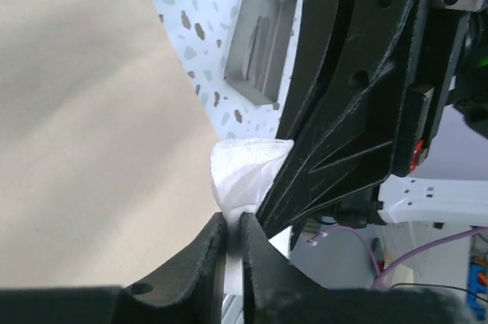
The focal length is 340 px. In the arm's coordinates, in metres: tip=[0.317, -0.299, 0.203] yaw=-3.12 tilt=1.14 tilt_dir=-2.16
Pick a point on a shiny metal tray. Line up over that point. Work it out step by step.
Shiny metal tray: at (256, 58)
Where the gripper would land: (52, 189)
Offset right in the picture ≈ 0.276 m
Offset up in the picture ≈ 0.172 m
Picture right, in the arm's axes = (cos(yaw), sin(yaw)) = (cos(-3.12), sin(-3.12)) = (-1.000, -0.022)
Picture up, in the arm's axes = (-sin(yaw), cos(yaw)) = (0.022, -1.000)
Move = offset right × picture right + offset up × picture up = 0.276 × (-1.000, -0.022) + 0.172 × (0.022, -1.000) = (-0.272, -0.178) m
New position = tip + move = (0.317, -0.299) + (-0.272, -0.178) = (0.045, -0.477) m
Distance to move = √((-0.272)² + (-0.178)²) = 0.325 m
Lined up to begin with (within 0.02 m)? 0.325 ≥ 0.02, so no
